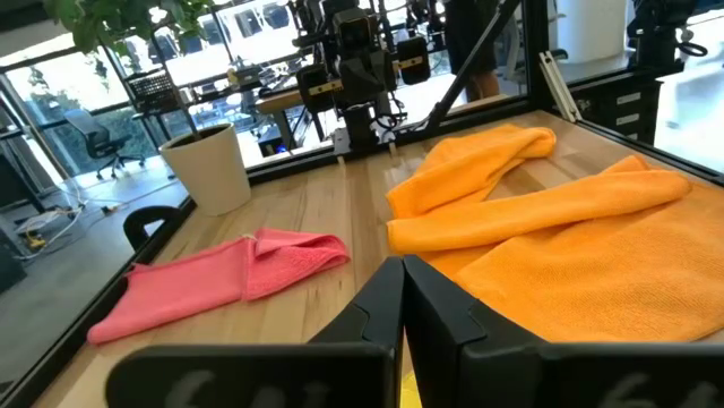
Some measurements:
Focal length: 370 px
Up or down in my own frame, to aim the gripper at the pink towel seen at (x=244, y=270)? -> Down.
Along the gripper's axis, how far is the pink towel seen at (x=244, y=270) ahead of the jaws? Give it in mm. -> 298 millimetres.
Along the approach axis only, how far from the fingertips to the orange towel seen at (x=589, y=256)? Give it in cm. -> 19.1 centimetres.
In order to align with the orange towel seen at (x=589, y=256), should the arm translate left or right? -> Right.
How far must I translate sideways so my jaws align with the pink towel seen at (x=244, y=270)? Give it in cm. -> Left by 15.9 centimetres.
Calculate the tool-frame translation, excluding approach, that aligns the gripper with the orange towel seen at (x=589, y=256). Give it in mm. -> Right by 187 millimetres, then down by 95 millimetres.
